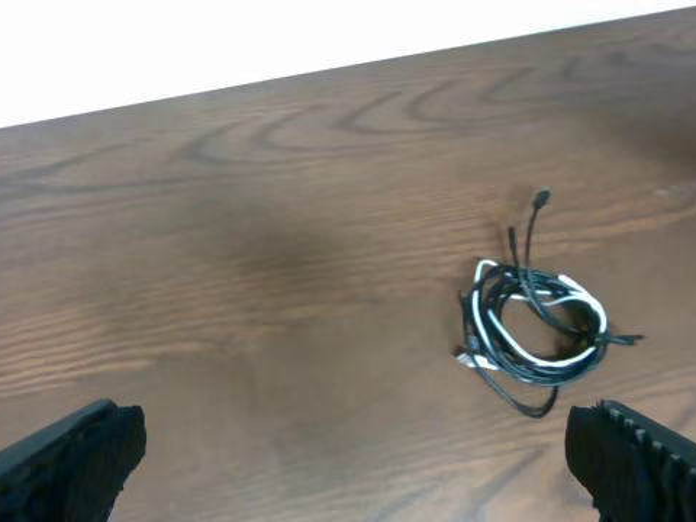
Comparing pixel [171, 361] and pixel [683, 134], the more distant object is pixel [683, 134].
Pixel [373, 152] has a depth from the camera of 59 cm.
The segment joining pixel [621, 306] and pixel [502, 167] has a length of 21 cm.
